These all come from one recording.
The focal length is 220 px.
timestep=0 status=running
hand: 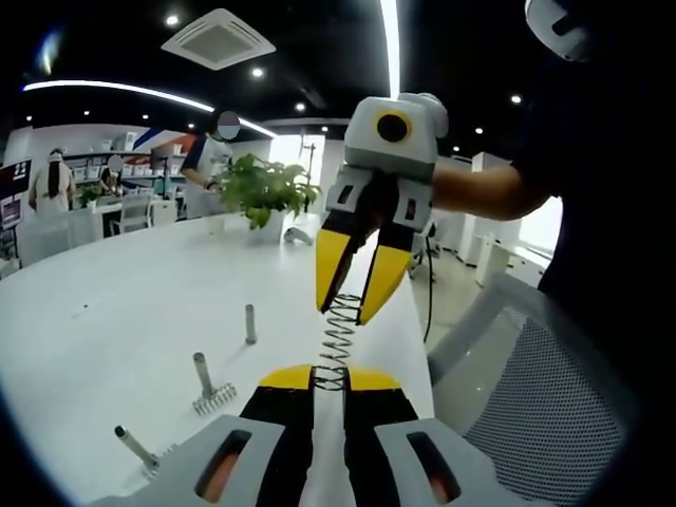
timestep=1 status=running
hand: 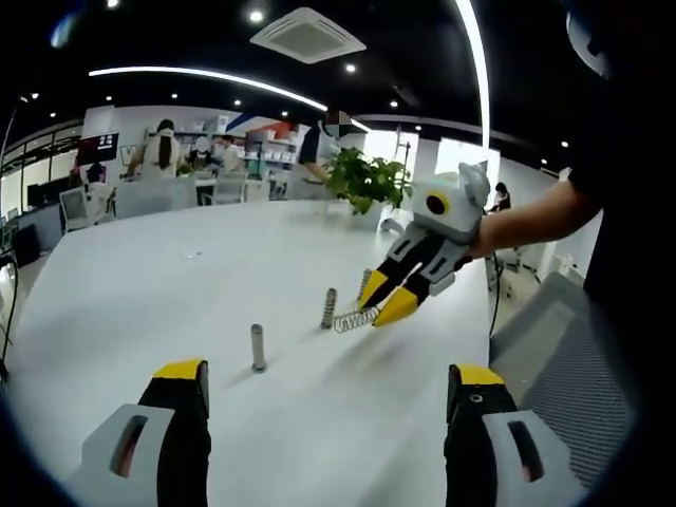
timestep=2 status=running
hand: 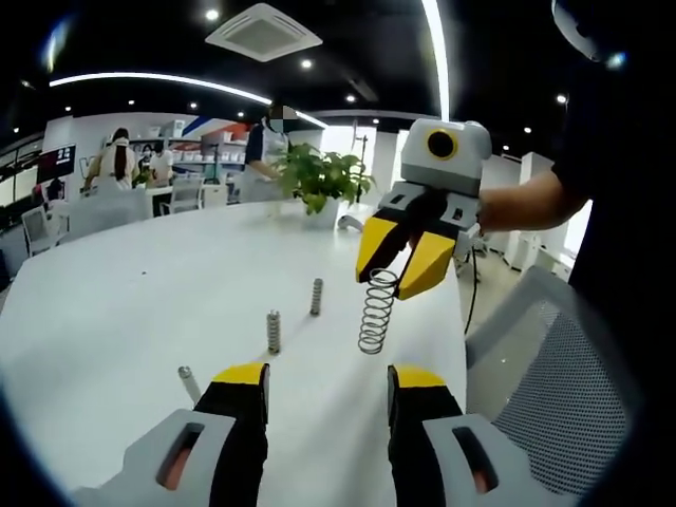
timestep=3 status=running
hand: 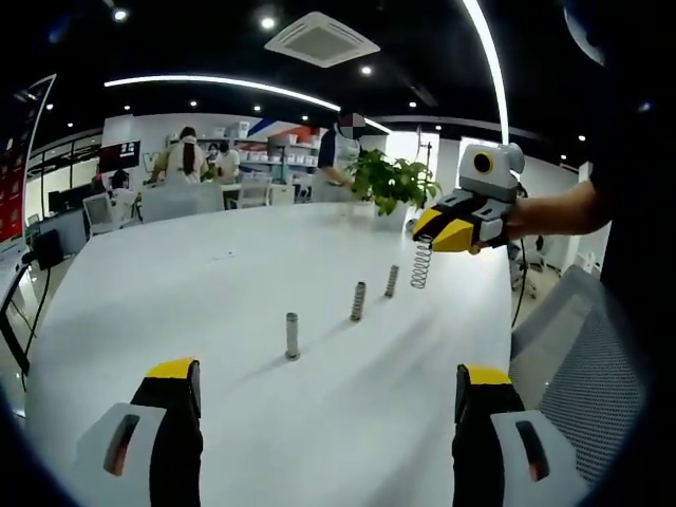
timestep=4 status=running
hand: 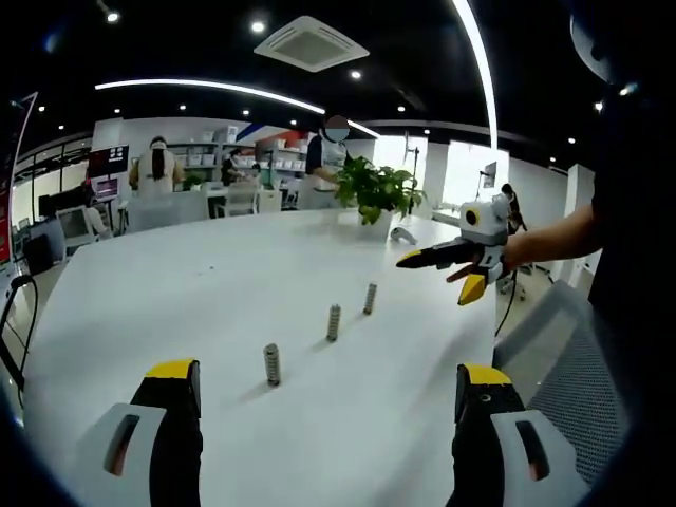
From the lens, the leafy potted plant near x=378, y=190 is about 864 mm away.
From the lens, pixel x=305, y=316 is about 358 mm away.
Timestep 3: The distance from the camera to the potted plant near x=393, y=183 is 846 mm.
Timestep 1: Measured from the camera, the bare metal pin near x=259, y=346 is 197 mm away.
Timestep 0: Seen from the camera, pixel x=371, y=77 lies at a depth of 2615 mm.
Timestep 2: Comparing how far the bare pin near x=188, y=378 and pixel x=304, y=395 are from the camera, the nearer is the bare pin near x=188, y=378.
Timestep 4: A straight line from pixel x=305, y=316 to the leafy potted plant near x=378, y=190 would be 671 mm long.
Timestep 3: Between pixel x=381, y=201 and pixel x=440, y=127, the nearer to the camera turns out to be pixel x=381, y=201.
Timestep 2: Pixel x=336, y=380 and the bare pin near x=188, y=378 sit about 150 mm from each other.
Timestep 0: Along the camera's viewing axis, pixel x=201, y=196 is 1230 mm out.
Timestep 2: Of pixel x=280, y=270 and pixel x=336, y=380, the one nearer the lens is pixel x=336, y=380.
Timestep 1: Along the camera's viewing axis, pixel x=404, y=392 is 202 mm out.
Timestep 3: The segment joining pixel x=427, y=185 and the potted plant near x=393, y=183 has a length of 166 mm.
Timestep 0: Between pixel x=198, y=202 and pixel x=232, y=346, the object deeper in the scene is pixel x=198, y=202.
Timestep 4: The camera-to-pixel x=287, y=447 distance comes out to 147 mm.
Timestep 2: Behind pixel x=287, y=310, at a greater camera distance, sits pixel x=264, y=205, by 951 mm.
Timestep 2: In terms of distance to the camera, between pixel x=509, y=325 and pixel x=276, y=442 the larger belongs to pixel x=509, y=325.
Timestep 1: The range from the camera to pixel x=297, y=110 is 4593 mm.
